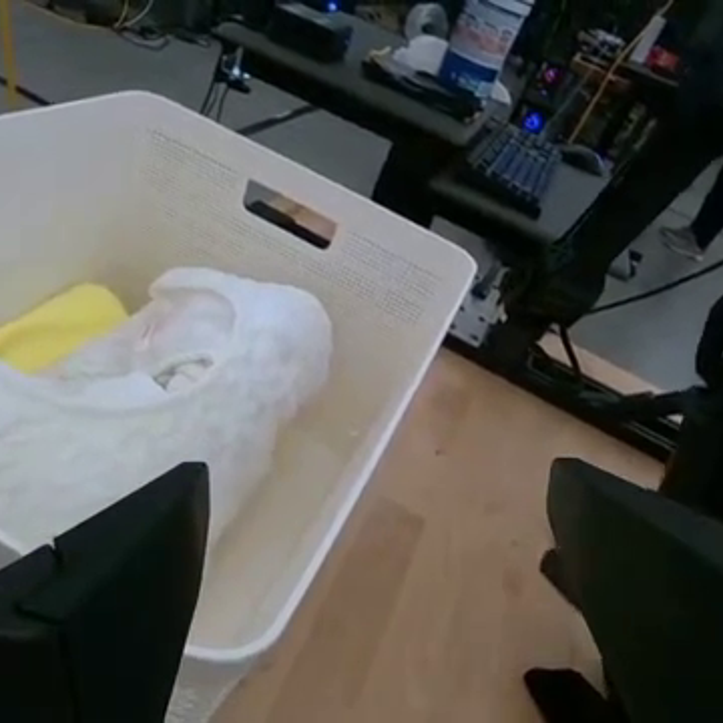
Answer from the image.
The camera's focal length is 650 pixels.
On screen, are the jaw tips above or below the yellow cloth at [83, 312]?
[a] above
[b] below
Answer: [b]
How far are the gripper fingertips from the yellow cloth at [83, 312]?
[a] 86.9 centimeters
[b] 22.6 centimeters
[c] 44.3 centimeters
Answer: [c]
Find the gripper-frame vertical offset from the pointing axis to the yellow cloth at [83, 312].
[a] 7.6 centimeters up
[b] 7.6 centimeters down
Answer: [b]
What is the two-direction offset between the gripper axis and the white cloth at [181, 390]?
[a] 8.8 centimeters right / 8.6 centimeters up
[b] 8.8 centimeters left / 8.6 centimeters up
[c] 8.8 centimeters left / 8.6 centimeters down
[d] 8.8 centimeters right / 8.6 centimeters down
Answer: [c]
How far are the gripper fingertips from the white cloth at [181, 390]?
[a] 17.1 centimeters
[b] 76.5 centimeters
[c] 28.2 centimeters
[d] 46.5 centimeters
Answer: [c]
